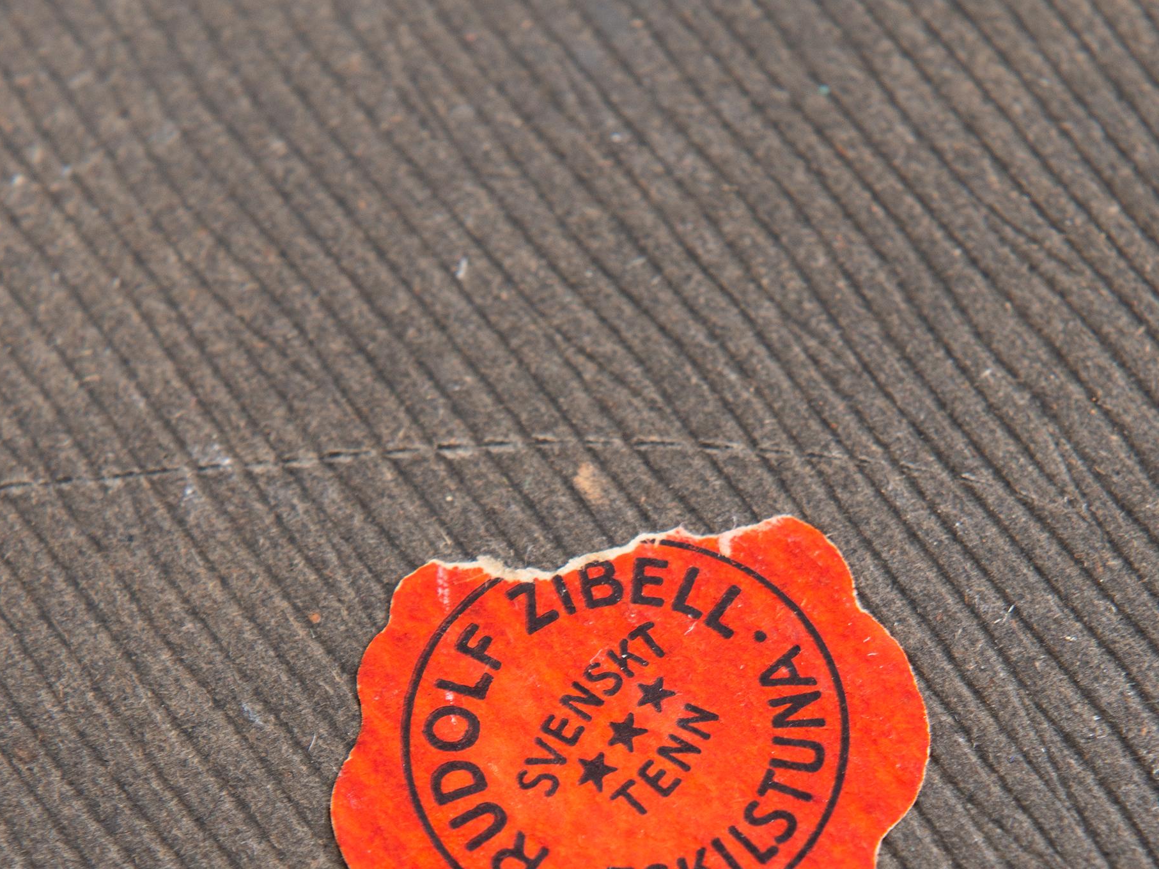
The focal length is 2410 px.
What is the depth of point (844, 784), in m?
0.138
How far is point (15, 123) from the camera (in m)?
0.158
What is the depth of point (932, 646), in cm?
14.2
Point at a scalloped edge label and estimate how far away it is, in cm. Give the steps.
Location: (632, 759)
Endpoints: (334, 816), (920, 707)
Span in pixels = sqrt((920 - 334)**2 + (816 - 707)**2) = 596 px
Actual span ~ 3.4 cm
Depth = focal length * actual span / span in pixels = 2410 * 3.4 / 596 = 13.7 cm
